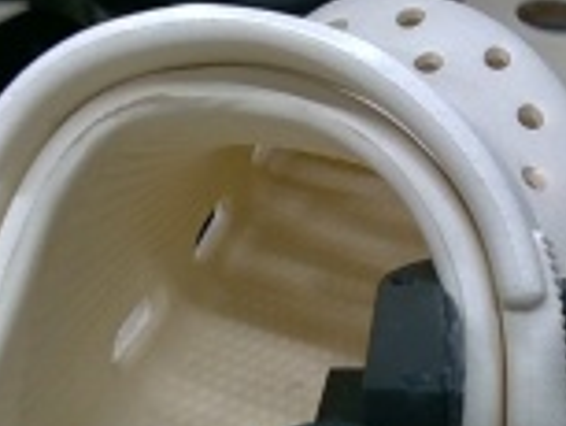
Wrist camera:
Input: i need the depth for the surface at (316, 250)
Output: roughly 7.4 inches
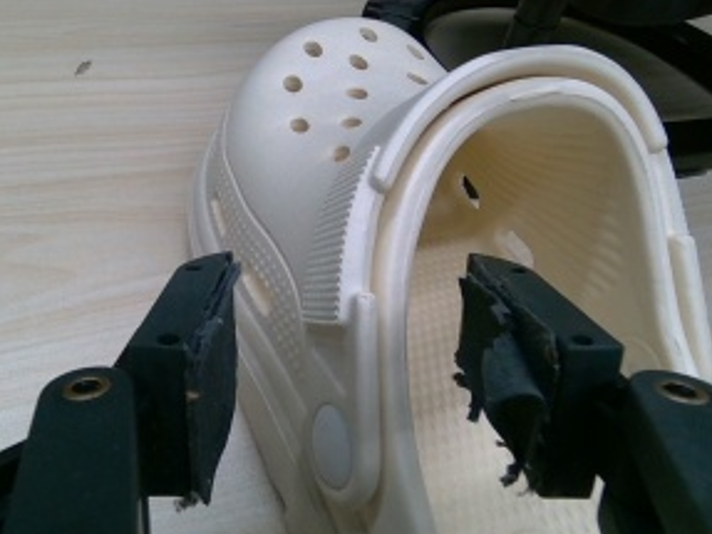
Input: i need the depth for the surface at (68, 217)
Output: roughly 8.0 inches
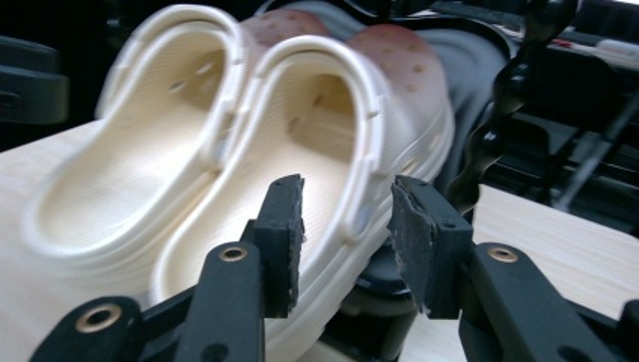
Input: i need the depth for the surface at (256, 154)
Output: roughly 7.9 inches
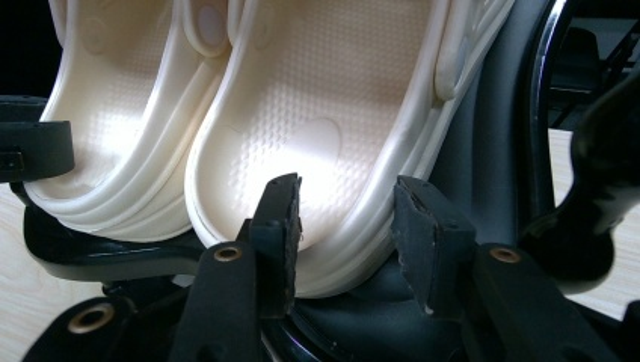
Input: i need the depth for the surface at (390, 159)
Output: roughly 3.7 inches
